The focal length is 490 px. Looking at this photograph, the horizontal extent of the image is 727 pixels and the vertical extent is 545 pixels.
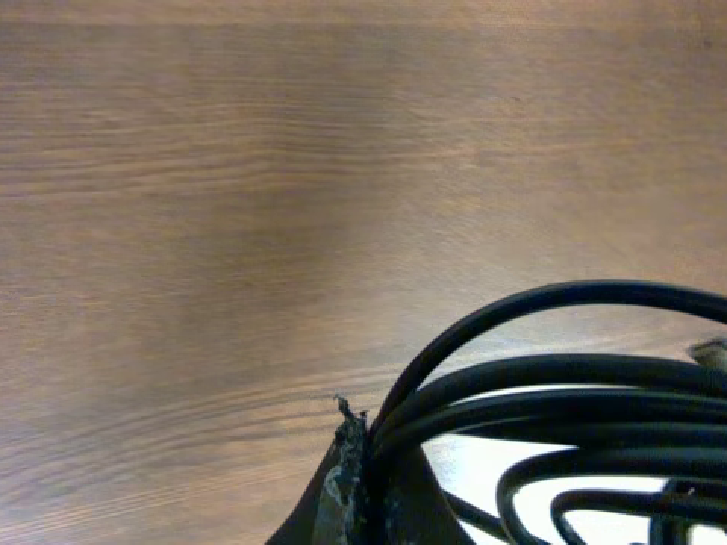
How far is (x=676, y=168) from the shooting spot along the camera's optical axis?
39.5cm

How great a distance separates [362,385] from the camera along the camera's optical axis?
33.3cm

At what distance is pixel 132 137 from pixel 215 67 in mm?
67

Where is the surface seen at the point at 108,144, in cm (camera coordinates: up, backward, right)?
(7.6, -29.7, -15.1)

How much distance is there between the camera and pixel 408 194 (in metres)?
0.34

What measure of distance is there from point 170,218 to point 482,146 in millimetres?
218

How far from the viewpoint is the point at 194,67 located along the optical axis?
308 mm

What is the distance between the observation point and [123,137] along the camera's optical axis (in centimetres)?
29.9

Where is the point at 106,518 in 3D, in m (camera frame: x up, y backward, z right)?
(-0.147, -0.298, -0.153)

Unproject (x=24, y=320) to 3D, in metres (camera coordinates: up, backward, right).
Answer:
(-0.027, -0.287, -0.193)

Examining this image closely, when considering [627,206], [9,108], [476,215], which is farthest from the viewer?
[627,206]

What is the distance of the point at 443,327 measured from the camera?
1.136ft

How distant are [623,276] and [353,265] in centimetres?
21.9

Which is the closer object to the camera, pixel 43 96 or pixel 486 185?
pixel 43 96

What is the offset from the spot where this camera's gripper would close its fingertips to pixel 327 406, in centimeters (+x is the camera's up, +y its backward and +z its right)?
(-5.5, -23.2, -2.6)

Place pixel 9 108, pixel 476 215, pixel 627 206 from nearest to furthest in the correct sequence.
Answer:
pixel 9 108 < pixel 476 215 < pixel 627 206

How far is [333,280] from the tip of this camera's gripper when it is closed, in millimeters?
235

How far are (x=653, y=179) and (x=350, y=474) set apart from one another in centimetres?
41.2

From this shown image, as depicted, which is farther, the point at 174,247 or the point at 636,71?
the point at 636,71

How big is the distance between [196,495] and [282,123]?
24.2cm

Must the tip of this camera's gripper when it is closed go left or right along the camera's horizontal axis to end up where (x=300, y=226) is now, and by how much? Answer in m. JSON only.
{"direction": "left", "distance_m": 0.044}

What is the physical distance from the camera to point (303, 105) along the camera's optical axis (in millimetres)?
323

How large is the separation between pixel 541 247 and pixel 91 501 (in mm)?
340

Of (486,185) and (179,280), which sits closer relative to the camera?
(179,280)

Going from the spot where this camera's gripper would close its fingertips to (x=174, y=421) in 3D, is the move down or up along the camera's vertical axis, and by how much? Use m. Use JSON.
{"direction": "down", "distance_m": 0.058}

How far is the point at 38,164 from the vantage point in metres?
0.29

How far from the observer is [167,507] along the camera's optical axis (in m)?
0.30
